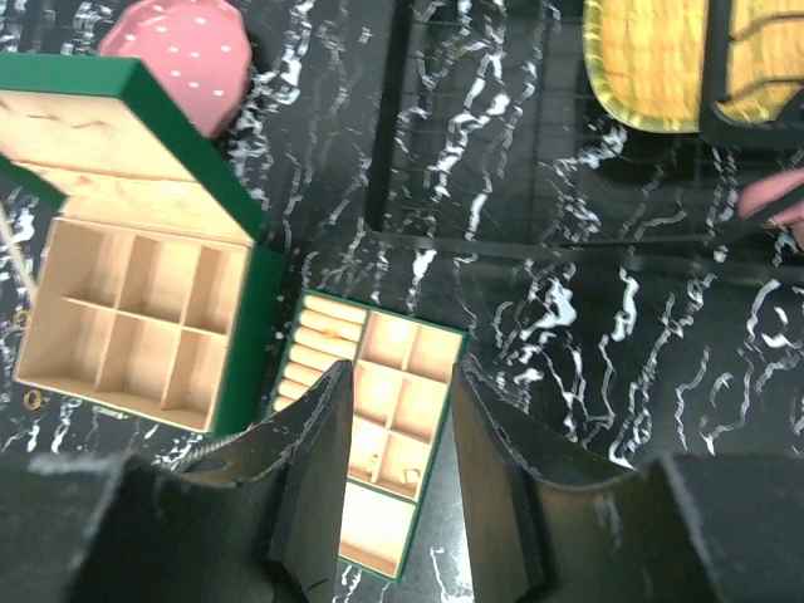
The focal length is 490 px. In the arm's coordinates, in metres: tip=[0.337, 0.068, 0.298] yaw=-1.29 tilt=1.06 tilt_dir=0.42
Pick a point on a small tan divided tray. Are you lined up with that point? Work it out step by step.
Small tan divided tray: pixel (403, 357)
Where the gripper would land if it went straight down: (484, 383)
Error right in the picture ≈ -0.068 m
Error up in the picture ≈ 0.023 m
Picture right, in the arm's axes = (cos(yaw), sin(yaw)) = (cos(-1.29), sin(-1.29)) = (0.277, -0.961)
Picture up, in the arm's axes = (-sin(yaw), cos(yaw)) = (0.961, 0.277)
Move = error right × picture right + error up × picture up = -0.068 × (0.277, -0.961) + 0.023 × (0.961, 0.277) = (0.003, 0.072) m
Target = tip + move = (0.337, 0.068) + (0.003, 0.072) = (0.340, 0.140) m
Length of the move = √(0.003² + 0.072²) = 0.072 m
Lined up (within 0.02 m)? 0.072 ≥ 0.02, so no
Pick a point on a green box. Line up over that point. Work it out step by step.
Green box: pixel (148, 325)
Where the gripper would land if it went straight down: (484, 383)
Error right in the picture ≈ -0.343 m
Error up in the picture ≈ 0.060 m
Picture right, in the arm's axes = (cos(yaw), sin(yaw)) = (cos(-1.29), sin(-1.29)) = (0.277, -0.961)
Picture up, in the arm's axes = (-sin(yaw), cos(yaw)) = (0.961, 0.277)
Move = error right × picture right + error up × picture up = -0.343 × (0.277, -0.961) + 0.060 × (0.961, 0.277) = (-0.037, 0.346) m
Target = tip + move = (0.337, 0.068) + (-0.037, 0.346) = (0.300, 0.414) m
Length of the move = √((-0.037)² + 0.346²) = 0.348 m
Lined up before the move (within 0.02 m)? 0.348 ≥ 0.02, so no
